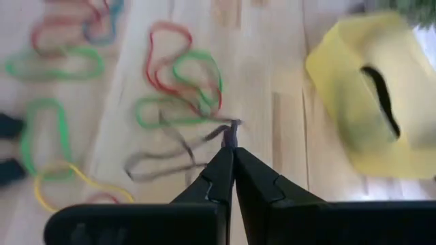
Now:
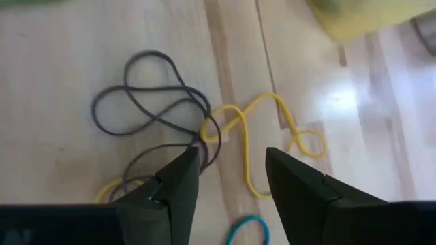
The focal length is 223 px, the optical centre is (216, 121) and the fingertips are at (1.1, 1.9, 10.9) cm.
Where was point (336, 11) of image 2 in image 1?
[359, 152]
